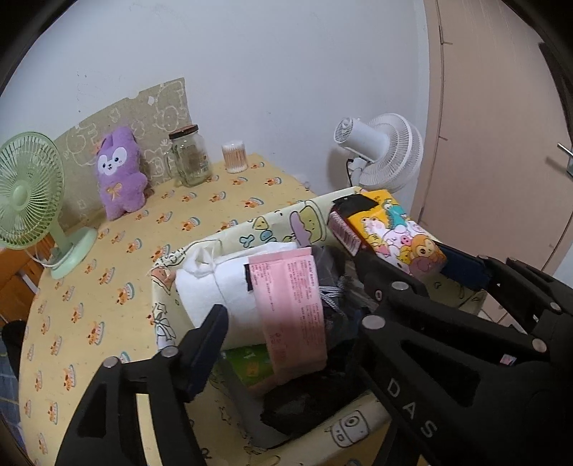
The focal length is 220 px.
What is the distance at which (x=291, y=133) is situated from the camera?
2.090 feet

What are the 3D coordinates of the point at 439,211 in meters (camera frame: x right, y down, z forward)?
(0.813, -0.212, 0.979)

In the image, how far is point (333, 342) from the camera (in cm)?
15.4

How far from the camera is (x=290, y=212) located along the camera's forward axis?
177 millimetres

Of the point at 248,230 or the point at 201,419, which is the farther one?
the point at 248,230

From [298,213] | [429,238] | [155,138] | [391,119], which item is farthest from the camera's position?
[391,119]

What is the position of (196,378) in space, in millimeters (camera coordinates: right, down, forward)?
(-33, 46, 65)

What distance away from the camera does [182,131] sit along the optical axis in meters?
0.392

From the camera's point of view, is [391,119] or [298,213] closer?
[298,213]

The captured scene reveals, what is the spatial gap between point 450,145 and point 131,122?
4.062ft

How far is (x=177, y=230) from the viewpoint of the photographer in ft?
1.142

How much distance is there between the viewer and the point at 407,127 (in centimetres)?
51.2

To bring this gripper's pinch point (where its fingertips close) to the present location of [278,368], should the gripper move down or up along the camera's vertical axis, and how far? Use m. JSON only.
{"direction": "down", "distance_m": 0.044}

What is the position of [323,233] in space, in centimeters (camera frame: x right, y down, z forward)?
(3.2, -1.6, 20.3)

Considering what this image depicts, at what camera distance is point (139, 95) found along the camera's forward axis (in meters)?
0.357

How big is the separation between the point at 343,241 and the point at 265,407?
12.4cm

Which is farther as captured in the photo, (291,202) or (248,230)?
(291,202)

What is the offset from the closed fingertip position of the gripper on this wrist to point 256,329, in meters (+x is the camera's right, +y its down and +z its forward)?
(-0.023, 0.020, 0.016)

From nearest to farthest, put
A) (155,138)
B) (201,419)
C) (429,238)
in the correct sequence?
(201,419) < (429,238) < (155,138)

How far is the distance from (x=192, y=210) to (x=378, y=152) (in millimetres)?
546

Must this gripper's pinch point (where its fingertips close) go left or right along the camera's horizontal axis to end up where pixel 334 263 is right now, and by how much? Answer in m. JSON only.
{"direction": "right", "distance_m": 0.036}

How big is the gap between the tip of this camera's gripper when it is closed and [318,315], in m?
0.020

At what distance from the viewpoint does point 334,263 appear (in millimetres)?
172

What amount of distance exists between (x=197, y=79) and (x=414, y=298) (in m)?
0.643

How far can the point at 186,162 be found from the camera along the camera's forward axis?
441 mm

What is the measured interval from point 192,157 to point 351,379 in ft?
1.663

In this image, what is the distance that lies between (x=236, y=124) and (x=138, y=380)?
0.641 meters
